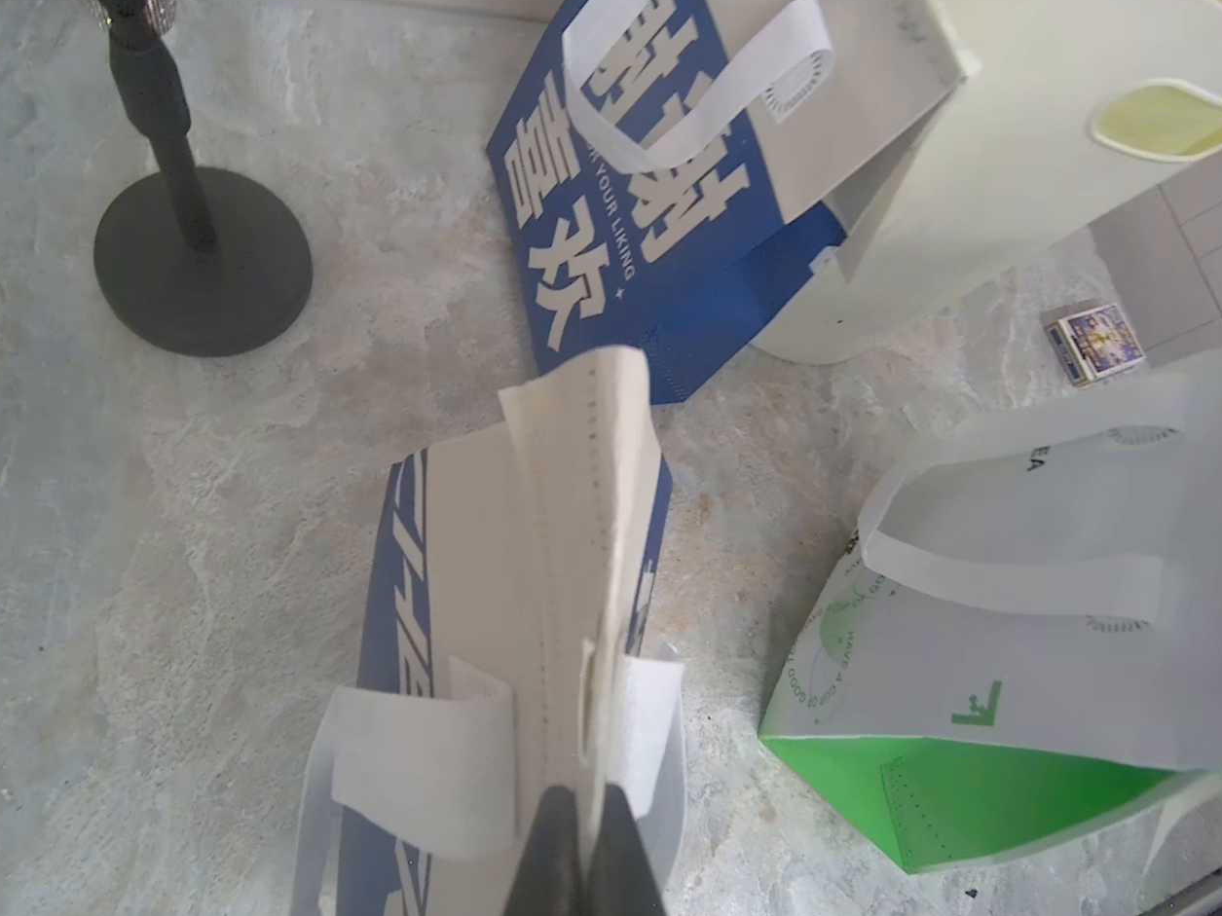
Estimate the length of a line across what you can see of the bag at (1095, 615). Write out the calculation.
Actual size ≈ 16.2 cm
Endpoints: (1021, 410), (1160, 794)
Size in pixels = sqrt((1160 - 1021)^2 + (794 - 410)^2) = 408 px
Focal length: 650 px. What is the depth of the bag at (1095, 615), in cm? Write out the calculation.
Distance = focal length * actual size / size in pixels = 650 * 16.2 / 408 = 25.8 cm
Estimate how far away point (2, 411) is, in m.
0.332
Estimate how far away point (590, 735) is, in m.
0.094
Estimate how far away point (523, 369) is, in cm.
43.0
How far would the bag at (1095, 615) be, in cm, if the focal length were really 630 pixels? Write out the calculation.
Distance = focal length * actual size / size in pixels = 630 * 16.2 / 408 = 25.0 cm
